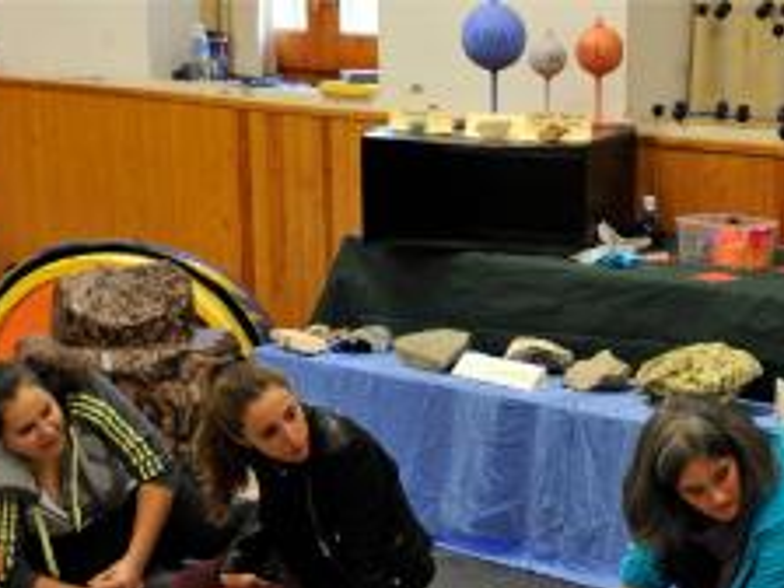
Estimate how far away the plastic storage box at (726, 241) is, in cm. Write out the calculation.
Endpoints: (675, 236), (776, 246)
True size: about 25.6 cm
Size in the image = sqrt((776 - 675)^2 + (246 - 236)^2) = 101 px
Focal length: about 1920 px
Depth = focal length * true size / size in the image = 1920 * 25.6 / 101 = 486.7 cm
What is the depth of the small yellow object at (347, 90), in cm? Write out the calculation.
Endpoints: (316, 87), (378, 92)
True size: about 19.4 cm
Size in the image = sqrt((378 - 316)^2 + (92 - 87)^2) = 62 px
Depth = focal length * true size / size in the image = 1920 * 19.4 / 62 = 600.8 cm
